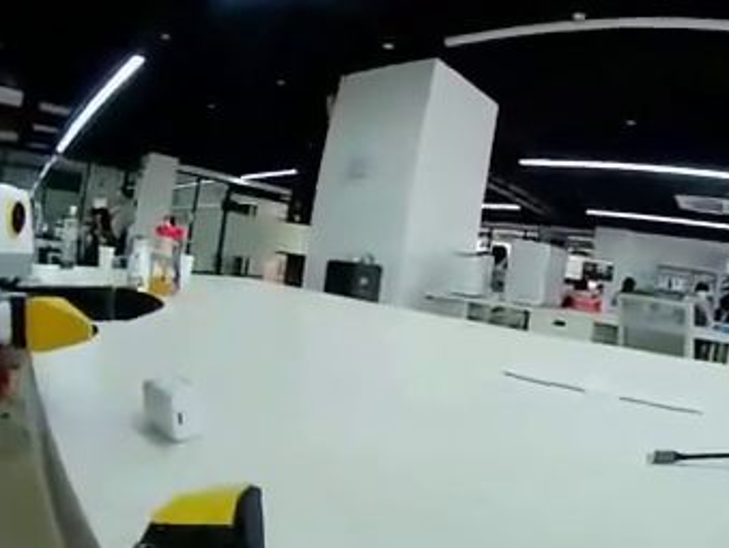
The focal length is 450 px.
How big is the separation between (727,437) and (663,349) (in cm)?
175.7

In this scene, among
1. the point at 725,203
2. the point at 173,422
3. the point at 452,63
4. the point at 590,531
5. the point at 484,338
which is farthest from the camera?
the point at 725,203

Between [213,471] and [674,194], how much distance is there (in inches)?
218.11

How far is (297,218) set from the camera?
175.60 inches

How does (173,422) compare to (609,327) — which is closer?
(173,422)

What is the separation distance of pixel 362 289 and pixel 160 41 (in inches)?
126.56

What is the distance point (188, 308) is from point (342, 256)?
276.6cm

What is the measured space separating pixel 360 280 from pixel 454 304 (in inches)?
27.51

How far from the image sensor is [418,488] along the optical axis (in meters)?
0.265

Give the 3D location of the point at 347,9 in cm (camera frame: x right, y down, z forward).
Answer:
(-27.2, -198.3, 305.6)

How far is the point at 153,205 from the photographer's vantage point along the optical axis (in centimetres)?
664.2

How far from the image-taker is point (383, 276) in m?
3.398

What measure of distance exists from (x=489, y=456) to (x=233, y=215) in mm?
6187

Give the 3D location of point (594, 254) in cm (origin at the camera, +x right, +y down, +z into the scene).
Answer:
(278.1, -26.2, 502.8)

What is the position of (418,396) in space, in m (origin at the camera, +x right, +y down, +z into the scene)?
(0.056, 0.133, 0.482)

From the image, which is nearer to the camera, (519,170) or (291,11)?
(291,11)

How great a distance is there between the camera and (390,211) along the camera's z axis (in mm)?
3415

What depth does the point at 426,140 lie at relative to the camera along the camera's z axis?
3376mm

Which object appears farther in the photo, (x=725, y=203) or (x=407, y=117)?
(x=725, y=203)

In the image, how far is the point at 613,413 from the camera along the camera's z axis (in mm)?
441

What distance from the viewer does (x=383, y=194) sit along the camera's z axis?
3473 millimetres

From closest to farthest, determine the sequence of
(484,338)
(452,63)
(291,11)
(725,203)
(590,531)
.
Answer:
1. (590,531)
2. (484,338)
3. (291,11)
4. (452,63)
5. (725,203)

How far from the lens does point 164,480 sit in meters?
0.236
